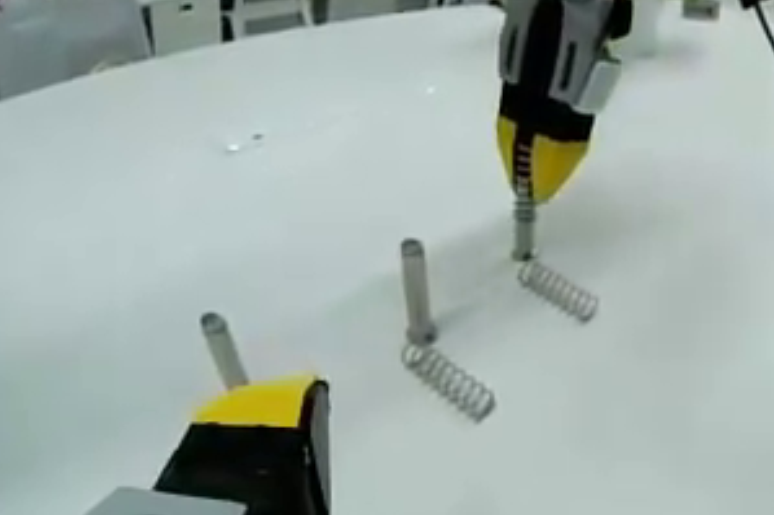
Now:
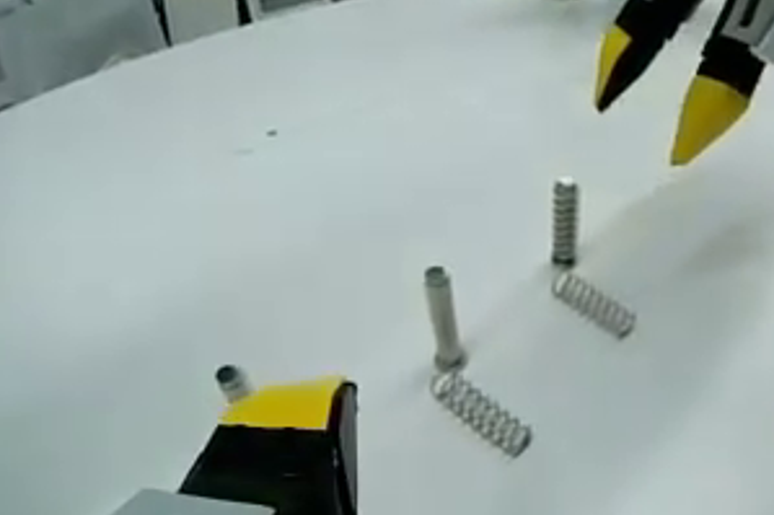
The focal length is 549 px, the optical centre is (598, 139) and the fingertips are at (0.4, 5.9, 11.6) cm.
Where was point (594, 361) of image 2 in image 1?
[558, 340]
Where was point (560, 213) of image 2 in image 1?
[520, 218]
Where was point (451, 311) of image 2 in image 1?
[424, 285]
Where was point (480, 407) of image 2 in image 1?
[447, 373]
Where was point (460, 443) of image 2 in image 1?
[429, 407]
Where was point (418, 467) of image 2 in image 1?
[387, 426]
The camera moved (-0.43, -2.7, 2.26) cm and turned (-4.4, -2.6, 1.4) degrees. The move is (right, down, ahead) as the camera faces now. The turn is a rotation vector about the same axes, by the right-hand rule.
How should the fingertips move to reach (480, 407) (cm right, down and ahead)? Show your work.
Match in image 1: (447, 373)
Lens distortion: large, but it has little effect on this depth
Corrected for the turn = (447, 373) rotated by (4.4, 2.6, -1.4) degrees = (482, 326)
Disparity in y = 326 - 407 = -81 px
Pixels from centre = 326 - 139 = 187 px
Depth = (focal length × move down - pixels from centre × move ahead) / disparity = (549 × (-2.7) - 187 × 2.26) / (-81) = (-1482.3 - 422.62) / (-81) = -1904.92 / (-81) = 23.5 cm
Right of the camera ≈ -5.6 cm
Down from the camera ≈ 12.8 cm
Offset = (right, down, depth) - fingertips = (-5.6, 12.8, 23.5) - (0.4, 5.9, 11.6) = (-6.0, 6.9, 11.9) cm
Between the fingers? no
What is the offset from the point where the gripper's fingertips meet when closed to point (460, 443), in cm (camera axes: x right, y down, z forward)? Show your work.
Match in image 1: (429, 407)
Lens distortion: too large to triangulate
Depth by eye ≈ 20.8 cm
Right of the camera ≈ -6.0 cm
Down from the camera ≈ 13.3 cm
Offset = (right, down, depth) - fingertips = (-6.0, 13.3, 20.8) - (0.4, 5.9, 11.6) = (-6.4, 7.4, 9.2) cm
Between the fingers? no
